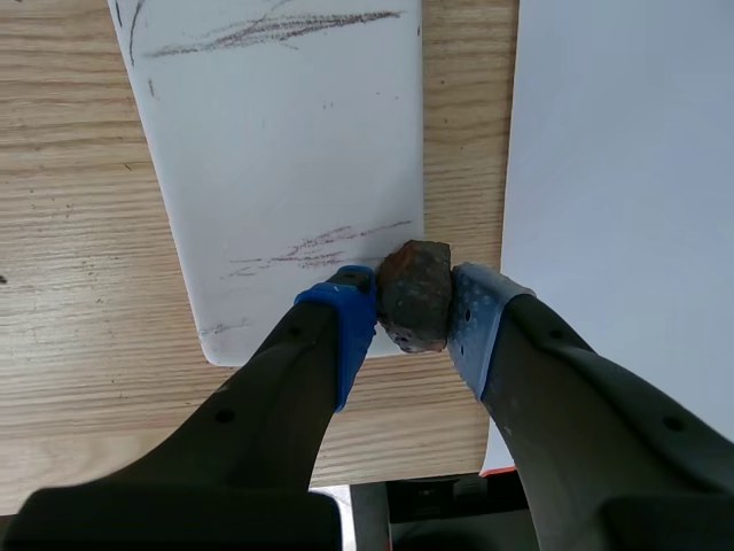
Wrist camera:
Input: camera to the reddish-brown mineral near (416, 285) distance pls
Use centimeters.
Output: roughly 12.3 centimeters
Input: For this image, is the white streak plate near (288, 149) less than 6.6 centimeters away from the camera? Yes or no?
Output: no
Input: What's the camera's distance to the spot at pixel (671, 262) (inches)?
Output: roughly 5.2 inches
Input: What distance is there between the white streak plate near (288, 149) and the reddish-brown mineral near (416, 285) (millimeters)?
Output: roughly 49 millimeters
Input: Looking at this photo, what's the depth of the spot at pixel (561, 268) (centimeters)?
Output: roughly 13.0 centimeters
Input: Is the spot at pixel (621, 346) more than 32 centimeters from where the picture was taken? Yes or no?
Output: no
